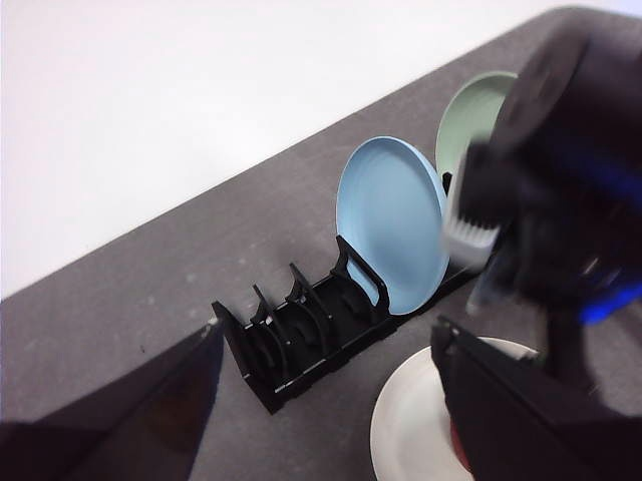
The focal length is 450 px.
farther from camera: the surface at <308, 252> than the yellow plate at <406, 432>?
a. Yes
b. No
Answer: a.
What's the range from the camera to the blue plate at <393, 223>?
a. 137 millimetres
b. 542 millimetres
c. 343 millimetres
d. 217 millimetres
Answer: b.
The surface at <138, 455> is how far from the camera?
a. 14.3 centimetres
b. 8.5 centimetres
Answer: b.
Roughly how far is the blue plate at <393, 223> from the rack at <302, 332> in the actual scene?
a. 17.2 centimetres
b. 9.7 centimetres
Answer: a.
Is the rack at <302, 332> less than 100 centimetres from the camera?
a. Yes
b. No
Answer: a.
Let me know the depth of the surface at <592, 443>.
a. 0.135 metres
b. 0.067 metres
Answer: b.
